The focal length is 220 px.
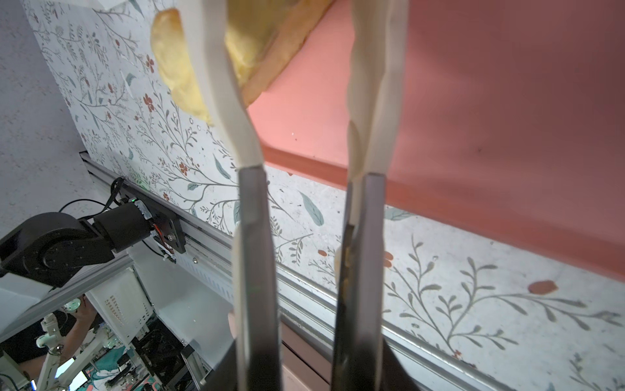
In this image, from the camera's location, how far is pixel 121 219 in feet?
1.09

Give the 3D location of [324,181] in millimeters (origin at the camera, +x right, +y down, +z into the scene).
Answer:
(9, -5, 137)

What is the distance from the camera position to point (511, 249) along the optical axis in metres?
0.11

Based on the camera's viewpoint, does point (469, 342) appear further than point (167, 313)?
No

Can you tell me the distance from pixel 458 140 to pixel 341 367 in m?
0.10

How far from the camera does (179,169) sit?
0.882 feet

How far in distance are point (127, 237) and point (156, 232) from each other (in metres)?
0.04

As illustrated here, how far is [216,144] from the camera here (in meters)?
0.21

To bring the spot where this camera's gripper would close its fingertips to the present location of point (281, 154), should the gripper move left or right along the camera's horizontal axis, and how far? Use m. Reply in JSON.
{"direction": "left", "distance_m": 0.020}

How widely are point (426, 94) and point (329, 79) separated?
0.167ft

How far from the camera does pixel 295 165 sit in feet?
0.49

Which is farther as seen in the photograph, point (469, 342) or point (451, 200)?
point (469, 342)

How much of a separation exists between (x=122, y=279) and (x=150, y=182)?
1.752 ft

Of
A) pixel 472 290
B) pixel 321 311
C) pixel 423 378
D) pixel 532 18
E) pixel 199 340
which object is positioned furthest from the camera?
pixel 199 340

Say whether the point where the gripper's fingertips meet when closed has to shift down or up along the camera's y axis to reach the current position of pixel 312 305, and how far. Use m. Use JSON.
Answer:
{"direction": "down", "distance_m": 0.056}

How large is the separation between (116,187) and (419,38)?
508 mm

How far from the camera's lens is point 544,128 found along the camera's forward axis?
0.275 ft

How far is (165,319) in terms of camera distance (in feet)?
2.29

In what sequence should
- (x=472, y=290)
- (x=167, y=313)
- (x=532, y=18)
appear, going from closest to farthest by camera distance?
(x=532, y=18) → (x=472, y=290) → (x=167, y=313)

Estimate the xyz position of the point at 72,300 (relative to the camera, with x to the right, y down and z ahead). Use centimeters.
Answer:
(-59.8, 25.8, 54.7)

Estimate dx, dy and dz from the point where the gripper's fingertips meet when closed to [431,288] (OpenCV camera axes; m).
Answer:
(0.078, 0.008, 0.045)

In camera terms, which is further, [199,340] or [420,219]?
[199,340]

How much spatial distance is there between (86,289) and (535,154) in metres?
0.87

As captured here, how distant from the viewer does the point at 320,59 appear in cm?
12.1

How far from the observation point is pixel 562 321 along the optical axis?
4.21 inches

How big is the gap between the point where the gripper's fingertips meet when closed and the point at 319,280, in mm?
108

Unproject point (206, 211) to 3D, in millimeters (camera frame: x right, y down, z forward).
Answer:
(-129, 25, 270)
